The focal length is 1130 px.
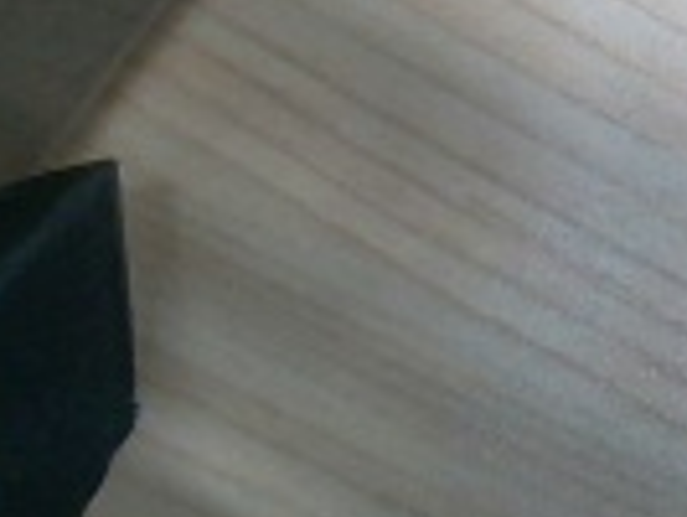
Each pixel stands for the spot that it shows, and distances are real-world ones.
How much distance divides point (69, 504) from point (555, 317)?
4.6cm

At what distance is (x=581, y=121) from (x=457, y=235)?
1.8cm

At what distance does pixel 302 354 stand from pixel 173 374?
12mm

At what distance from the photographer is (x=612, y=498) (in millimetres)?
97

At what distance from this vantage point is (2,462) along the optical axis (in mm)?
73

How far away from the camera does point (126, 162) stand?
0.115 m

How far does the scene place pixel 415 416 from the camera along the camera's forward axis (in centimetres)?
10.2

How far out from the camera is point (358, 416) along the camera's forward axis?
102 millimetres

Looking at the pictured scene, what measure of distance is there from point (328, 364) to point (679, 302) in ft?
0.109

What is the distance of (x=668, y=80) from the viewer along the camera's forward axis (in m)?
0.113

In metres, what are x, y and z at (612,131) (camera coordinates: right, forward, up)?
(0.027, 0.112, 0.013)

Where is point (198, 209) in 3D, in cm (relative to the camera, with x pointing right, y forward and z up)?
(-1.4, 11.2, 0.5)

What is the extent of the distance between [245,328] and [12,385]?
0.114 ft

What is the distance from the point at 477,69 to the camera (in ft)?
0.380

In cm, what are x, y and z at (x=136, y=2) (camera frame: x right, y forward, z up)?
(-2.1, 11.7, 2.6)

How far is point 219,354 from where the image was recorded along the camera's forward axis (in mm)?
106

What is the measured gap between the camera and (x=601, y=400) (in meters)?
0.101
